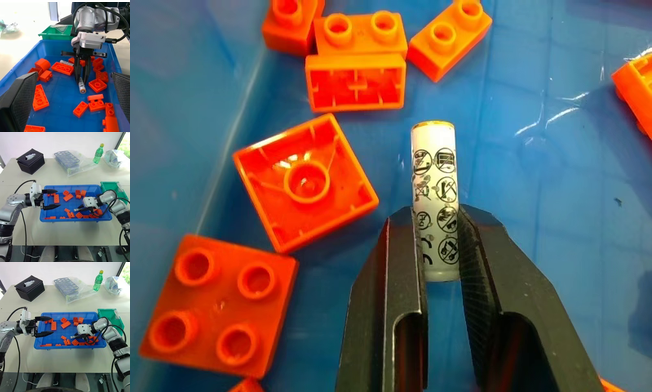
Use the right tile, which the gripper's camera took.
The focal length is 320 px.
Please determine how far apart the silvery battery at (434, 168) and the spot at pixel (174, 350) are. 8.7 cm
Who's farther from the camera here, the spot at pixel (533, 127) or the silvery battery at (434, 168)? the spot at pixel (533, 127)
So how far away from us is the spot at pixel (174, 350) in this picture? 8.1 cm
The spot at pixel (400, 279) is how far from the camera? 6.6 cm
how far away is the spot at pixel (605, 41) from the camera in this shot 15.7 cm
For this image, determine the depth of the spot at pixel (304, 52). 12.4 cm
